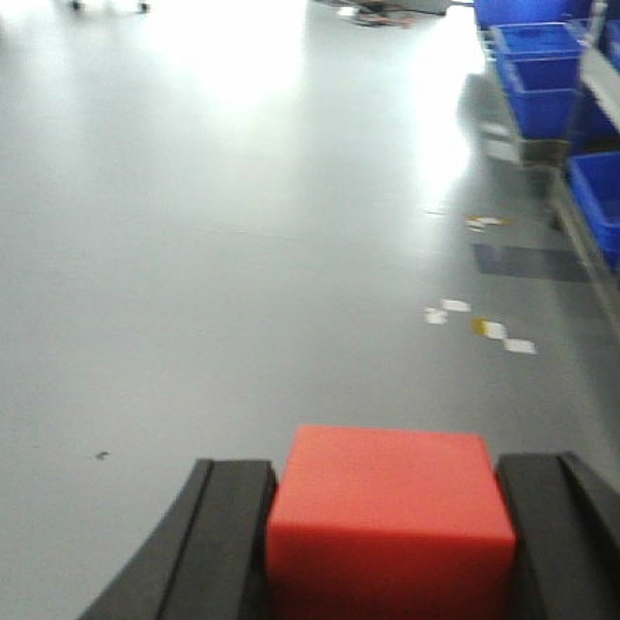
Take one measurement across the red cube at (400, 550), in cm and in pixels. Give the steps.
True size ≈ 3.4 cm
Endpoints: (267, 550), (513, 550)
Apparent size = 513 - 267 = 246 px
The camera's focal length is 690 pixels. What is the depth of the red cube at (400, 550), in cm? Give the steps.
Distance = focal length * true size / apparent size = 690 * 3.4 / 246 = 9.5 cm
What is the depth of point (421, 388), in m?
1.629
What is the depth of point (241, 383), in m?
1.584
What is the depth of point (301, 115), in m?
2.931
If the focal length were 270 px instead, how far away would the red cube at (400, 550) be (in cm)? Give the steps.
Distance = focal length * true size / apparent size = 270 * 3.4 / 246 = 3.7 cm
